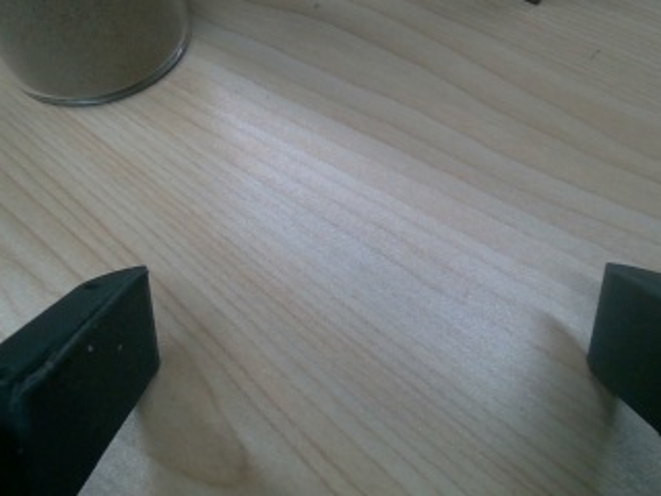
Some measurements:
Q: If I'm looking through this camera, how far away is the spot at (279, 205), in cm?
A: 13.4
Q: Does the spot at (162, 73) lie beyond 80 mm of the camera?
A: Yep.
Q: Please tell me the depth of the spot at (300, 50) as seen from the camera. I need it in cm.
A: 16.5
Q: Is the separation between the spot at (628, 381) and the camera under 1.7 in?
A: Nope.
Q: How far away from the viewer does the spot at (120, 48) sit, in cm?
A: 14.0
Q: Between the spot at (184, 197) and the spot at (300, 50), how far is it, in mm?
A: 72
